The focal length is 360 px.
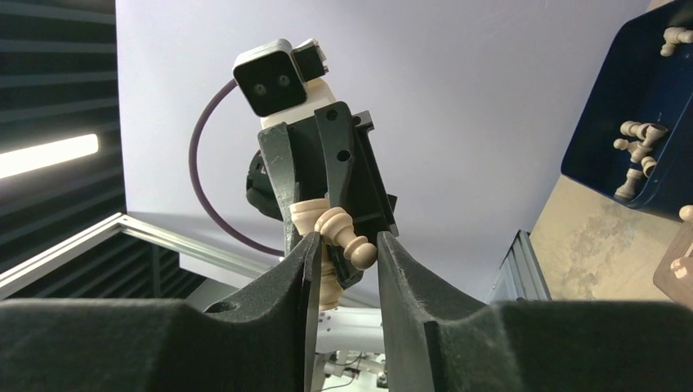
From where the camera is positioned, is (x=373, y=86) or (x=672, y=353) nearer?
(x=672, y=353)

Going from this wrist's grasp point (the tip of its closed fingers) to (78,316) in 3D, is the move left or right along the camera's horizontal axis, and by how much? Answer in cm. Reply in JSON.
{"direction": "left", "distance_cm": 2.4}

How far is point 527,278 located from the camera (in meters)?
0.59

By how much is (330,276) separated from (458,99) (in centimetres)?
54.1

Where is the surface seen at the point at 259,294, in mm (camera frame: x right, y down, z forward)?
(-22, 21, 81)

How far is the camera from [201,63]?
70.7 centimetres

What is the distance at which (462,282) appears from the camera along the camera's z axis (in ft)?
2.51

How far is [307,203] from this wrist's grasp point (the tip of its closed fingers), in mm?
23

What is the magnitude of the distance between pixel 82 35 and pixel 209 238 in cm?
190.6

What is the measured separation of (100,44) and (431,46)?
91.73 inches

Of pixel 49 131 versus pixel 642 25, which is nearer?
pixel 642 25

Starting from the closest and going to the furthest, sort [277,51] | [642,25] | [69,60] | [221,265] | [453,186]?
[277,51]
[642,25]
[453,186]
[221,265]
[69,60]

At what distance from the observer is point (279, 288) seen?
85 millimetres

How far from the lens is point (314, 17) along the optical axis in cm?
61.5

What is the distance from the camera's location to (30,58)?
181.0 cm

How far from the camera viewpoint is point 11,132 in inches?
73.19

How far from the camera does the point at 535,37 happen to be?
54.6cm

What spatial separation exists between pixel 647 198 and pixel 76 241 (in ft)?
3.30

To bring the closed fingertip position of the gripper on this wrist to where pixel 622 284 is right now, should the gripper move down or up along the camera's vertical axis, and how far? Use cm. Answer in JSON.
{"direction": "down", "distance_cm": 7.1}

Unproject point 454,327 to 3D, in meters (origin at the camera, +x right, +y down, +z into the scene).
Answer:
(0.013, 0.015, 0.044)

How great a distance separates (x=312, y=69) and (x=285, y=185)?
0.10 metres

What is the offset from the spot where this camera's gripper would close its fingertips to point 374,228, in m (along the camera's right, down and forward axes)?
(0.015, 0.001, 0.069)

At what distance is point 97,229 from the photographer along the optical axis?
0.84 meters

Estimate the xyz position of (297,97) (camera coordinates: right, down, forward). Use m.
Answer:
(-0.040, -0.074, 0.252)

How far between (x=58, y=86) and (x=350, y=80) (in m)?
2.17

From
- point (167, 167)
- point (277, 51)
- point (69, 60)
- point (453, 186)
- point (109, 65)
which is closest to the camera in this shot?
point (277, 51)
